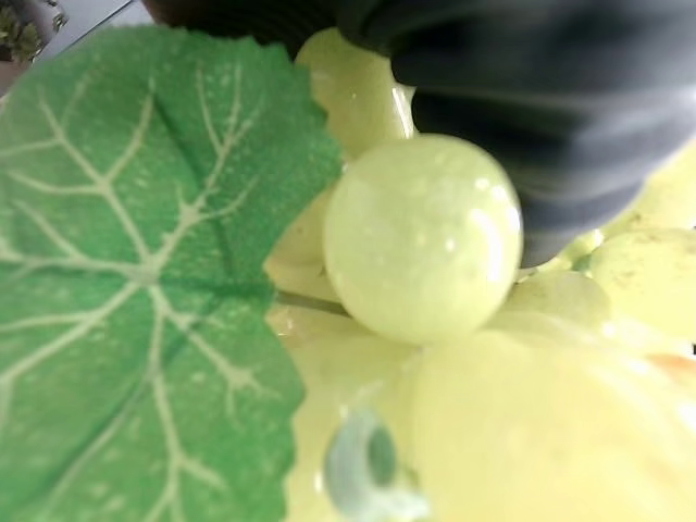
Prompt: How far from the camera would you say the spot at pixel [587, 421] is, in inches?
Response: 3 inches.

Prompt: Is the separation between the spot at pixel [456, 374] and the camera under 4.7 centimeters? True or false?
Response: False.

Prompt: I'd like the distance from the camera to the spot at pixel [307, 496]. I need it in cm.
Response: 5 centimeters.

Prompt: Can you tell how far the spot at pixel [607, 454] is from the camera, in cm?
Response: 7 centimeters.

